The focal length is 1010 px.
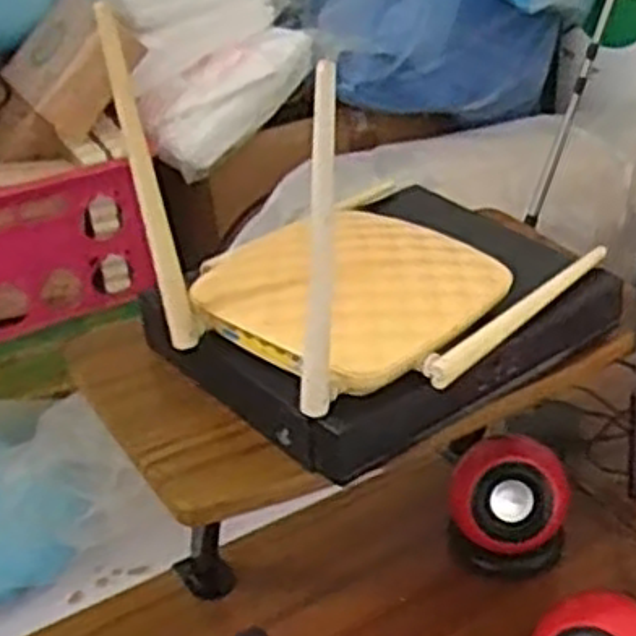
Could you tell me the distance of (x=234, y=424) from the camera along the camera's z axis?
657mm

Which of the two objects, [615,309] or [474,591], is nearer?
[615,309]

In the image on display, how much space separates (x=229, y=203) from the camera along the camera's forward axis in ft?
4.16

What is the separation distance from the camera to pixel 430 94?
1.29 metres

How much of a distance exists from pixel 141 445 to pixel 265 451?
8.5 cm

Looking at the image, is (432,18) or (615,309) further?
(432,18)

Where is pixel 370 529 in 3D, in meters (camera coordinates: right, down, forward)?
(0.047, 0.189, 0.894)

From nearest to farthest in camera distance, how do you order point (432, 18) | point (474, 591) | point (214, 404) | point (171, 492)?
point (171, 492) → point (214, 404) → point (474, 591) → point (432, 18)

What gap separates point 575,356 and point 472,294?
121 millimetres

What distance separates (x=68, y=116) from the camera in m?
1.10

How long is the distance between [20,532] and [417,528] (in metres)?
0.41

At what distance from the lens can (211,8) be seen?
1.20m

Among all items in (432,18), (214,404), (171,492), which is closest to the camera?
(171,492)

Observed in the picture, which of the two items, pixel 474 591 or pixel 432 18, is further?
pixel 432 18

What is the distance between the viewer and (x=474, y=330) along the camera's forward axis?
61.9 cm

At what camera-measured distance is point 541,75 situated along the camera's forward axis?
4.567 ft

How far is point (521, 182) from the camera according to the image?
3.882ft

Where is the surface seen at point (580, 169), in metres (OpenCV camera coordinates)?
(0.315, -0.178, 1.211)

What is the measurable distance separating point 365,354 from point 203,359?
0.13m

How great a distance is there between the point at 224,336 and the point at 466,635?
334 millimetres

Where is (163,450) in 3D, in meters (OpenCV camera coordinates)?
(-0.096, 0.084, 0.645)

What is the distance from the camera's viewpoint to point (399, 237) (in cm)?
67.9

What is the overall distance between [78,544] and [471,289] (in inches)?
23.89
